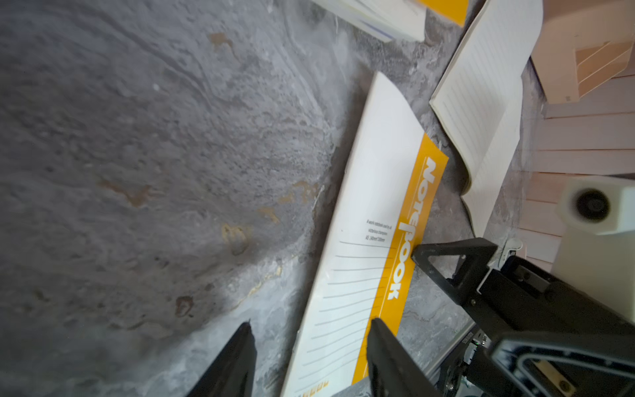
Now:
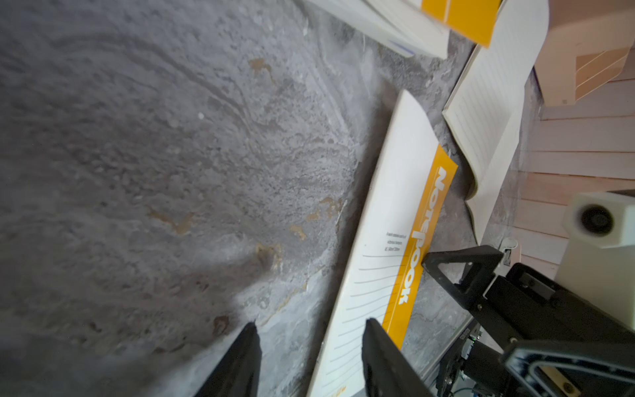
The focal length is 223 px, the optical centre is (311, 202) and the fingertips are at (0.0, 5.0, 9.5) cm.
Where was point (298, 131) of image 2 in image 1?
[265, 110]
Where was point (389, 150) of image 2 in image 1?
[364, 134]
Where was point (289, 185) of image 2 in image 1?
[258, 165]
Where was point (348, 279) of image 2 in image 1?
[324, 266]
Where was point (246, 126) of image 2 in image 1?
[206, 100]
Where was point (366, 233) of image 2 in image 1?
[343, 218]
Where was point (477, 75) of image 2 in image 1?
[464, 62]
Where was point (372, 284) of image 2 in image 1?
[353, 273]
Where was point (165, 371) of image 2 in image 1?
[122, 349]
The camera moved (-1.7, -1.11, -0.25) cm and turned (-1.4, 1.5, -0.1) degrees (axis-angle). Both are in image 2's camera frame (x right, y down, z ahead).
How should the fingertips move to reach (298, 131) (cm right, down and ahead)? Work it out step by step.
In image 1: (265, 110)
Lens distortion: small
Corrected for the turn = (265, 110) rotated by (1.4, -1.5, 0.1) degrees = (259, 103)
Parallax in x = 259 - 298 = -39 px
Pixels from centre = 259 - 311 = -52 px
Depth = (focal length * move right - pixels from centre * move ahead) / parallax = (223 * (-1.7) - (-52) * (-0.25)) / (-39) = (-379.1 - 13) / (-39) = -392.1 / (-39) = 10.1 cm
Right of the camera: about -0.6 cm
Down from the camera: about -3.0 cm
From the fingertips = (right, down, depth) - fingertips = (-0.6, -3.0, 10.1) - (0.0, 5.0, 9.5) = (-0.6, -8.0, 0.6) cm
Between the fingers? no
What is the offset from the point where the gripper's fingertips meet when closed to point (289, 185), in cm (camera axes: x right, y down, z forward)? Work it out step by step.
In image 1: (258, 165)
Lens distortion: small
Corrected for the turn = (258, 165) rotated by (1.4, -1.5, 0.1) degrees = (252, 159)
Parallax in x = 252 - 289 = -37 px
Pixels from centre = 252 - 311 = -59 px
Depth = (focal length * move right - pixels from centre * move ahead) / parallax = (223 * (-1.7) - (-59) * (-0.25)) / (-37) = (-379.1 - 14.75) / (-37) = -393.85 / (-37) = 10.6 cm
Right of the camera = (x - centre x) * depth / focal length = (289 - 311) * 10.6 / 223 = -1.0 cm
Down from the camera = (y - centre y) * depth / focal length = (185 - 202) * 10.6 / 223 = -0.8 cm
From the fingertips = (right, down, depth) - fingertips = (-1.0, -0.8, 10.6) - (0.0, 5.0, 9.5) = (-1.0, -5.8, 1.1) cm
Between the fingers? no
